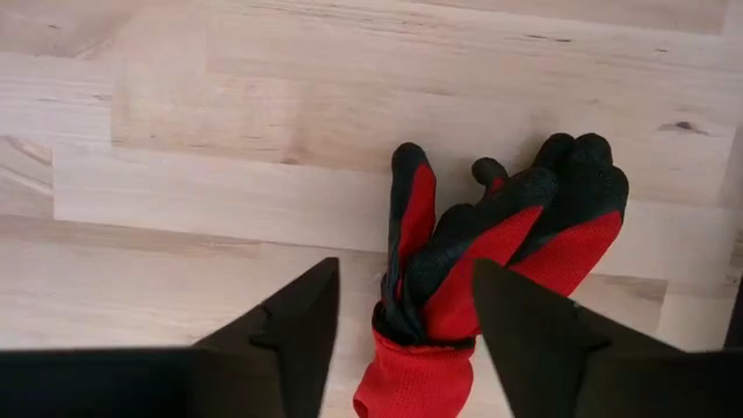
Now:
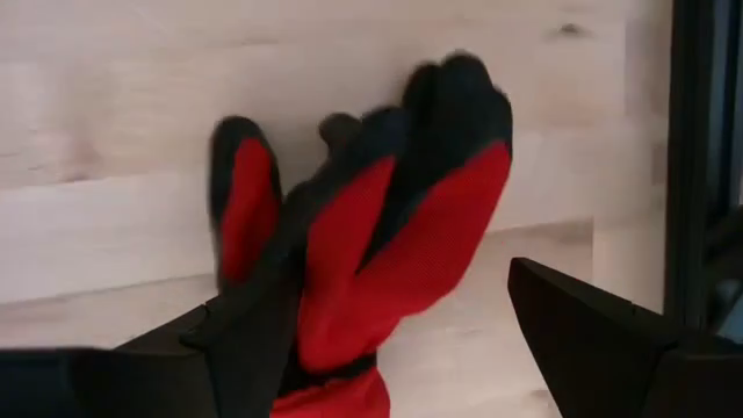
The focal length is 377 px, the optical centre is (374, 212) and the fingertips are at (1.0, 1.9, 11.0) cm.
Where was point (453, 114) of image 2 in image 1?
[587, 184]
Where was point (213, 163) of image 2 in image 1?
[393, 174]
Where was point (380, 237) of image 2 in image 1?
[513, 259]
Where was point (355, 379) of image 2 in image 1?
[459, 351]
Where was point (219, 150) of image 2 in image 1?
[402, 167]
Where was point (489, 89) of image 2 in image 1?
[611, 167]
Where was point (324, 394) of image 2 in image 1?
[441, 354]
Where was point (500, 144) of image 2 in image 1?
[620, 213]
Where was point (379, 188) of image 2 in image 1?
[531, 226]
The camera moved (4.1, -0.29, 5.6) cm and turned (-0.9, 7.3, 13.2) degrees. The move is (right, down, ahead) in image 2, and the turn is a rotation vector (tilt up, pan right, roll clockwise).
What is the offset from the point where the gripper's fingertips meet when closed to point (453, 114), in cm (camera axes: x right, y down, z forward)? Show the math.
Same point in image 1: (587, 184)
Lens distortion: small
Without the rotation = (587, 184) rotated by (0.9, -7.3, -13.2) degrees = (517, 140)
Disparity in x = 517 - 453 = 64 px
Pixels from centre = 517 - 374 = 143 px
Depth = (focal length * move right - pixels from centre * move ahead) / disparity = (377 * 4.1 - 143 * 5.6) / 64 = (1545.7 - 800.8) / 64 = 744.9 / 64 = 11.6 cm
Right of the camera = (x - centre x) * depth / focal length = (453 - 374) * 11.6 / 377 = 2.4 cm
Down from the camera = (y - centre y) * depth / focal length = (114 - 212) * 11.6 / 377 = -3.0 cm
Offset = (right, down, depth) - fingertips = (2.4, -3.0, 11.6) - (1.0, 1.9, 11.0) = (1.4, -4.9, 0.6) cm
Between the fingers? no
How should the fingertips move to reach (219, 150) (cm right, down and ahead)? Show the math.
Same point in image 1: (402, 167)
Lens distortion: small
Without the rotation = (402, 167) rotated by (0.9, -7.3, -13.2) degrees = (343, 161)
Disparity in x = 343 - 219 = 124 px
Pixels from centre = 343 - 374 = -31 px
Depth = (focal length * move right - pixels from centre * move ahead) / disparity = (377 * 4.1 - (-31) * 5.6) / 124 = (1545.7 - (-173.6)) / 124 = 1719.3 / 124 = 13.9 cm
Right of the camera = (x - centre x) * depth / focal length = (219 - 374) * 13.9 / 377 = -5.7 cm
Down from the camera = (y - centre y) * depth / focal length = (150 - 212) * 13.9 / 377 = -2.3 cm
Offset = (right, down, depth) - fingertips = (-5.7, -2.3, 13.9) - (1.0, 1.9, 11.0) = (-6.7, -4.2, 2.9) cm
Between the fingers? no
